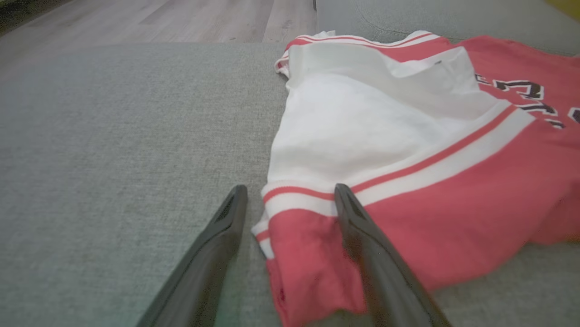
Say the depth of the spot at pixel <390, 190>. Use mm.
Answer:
105
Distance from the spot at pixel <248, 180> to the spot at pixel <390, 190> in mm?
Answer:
69
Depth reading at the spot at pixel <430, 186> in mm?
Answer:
103
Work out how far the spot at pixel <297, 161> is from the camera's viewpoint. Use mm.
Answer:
112
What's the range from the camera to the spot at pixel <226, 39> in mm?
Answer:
1085
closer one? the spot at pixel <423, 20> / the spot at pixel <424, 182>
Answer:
spot at pixel <424, 182>
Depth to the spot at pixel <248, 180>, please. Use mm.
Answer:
111
